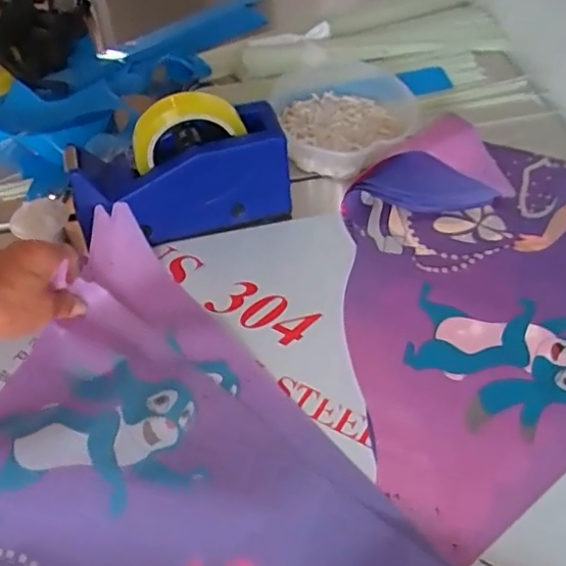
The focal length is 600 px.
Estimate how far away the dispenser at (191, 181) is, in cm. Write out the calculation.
Endpoints: (72, 203), (288, 157)
Physical span ≈ 20.6 cm
Span in pixels = sqrt((288 - 72)^2 + (203 - 157)^2) = 221 px
Depth = focal length * physical span / span in pixels = 600 * 20.6 / 221 = 55.9 cm
